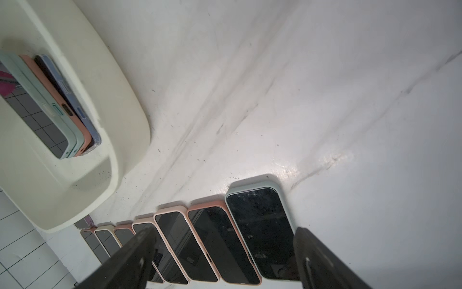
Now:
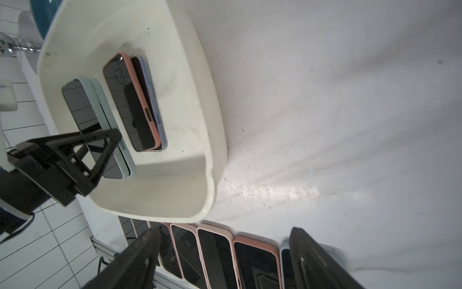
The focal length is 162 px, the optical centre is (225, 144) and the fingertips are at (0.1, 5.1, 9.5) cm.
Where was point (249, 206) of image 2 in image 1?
[188, 168]
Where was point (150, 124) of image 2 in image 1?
[73, 119]
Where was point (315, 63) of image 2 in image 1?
out of view
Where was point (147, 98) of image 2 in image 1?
[62, 93]
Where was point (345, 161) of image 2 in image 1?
[240, 80]
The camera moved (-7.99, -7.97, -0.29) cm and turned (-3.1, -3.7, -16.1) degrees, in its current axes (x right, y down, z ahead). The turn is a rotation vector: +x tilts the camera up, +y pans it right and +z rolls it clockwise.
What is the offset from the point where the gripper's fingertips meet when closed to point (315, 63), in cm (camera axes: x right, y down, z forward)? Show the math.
Match in image 1: out of view, so can't triangulate
Estimated depth ≈ 15.8 cm
Right of the camera ≈ 8.8 cm
Down from the camera ≈ -7.4 cm
From the fingertips = (right, down, depth) − fingertips = (8.8, -7.4, 15.8) − (0.1, 5.1, 9.5) = (8.7, -12.5, 6.3) cm
Between the fingers? no
